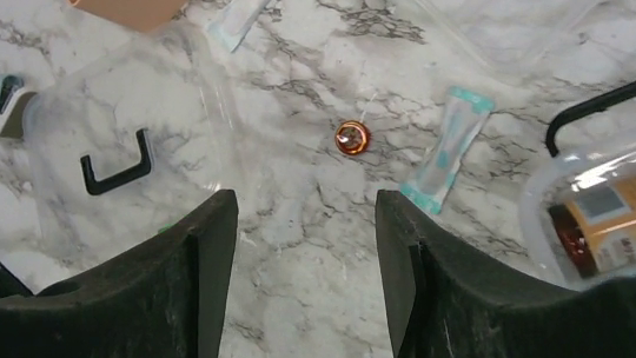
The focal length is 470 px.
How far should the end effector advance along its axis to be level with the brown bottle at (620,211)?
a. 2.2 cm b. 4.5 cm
b. 4.5 cm
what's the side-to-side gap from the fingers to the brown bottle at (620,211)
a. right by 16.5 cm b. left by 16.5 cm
a. right by 16.5 cm
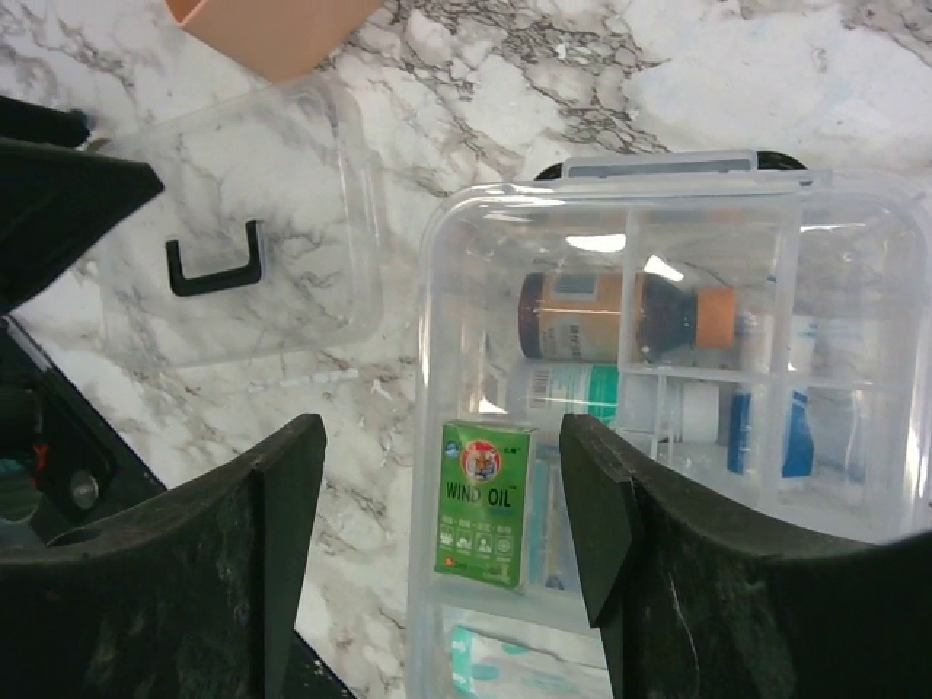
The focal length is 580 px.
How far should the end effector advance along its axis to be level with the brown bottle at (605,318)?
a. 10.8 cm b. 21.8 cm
a. 10.8 cm
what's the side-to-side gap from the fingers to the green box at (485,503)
right by 1.3 cm
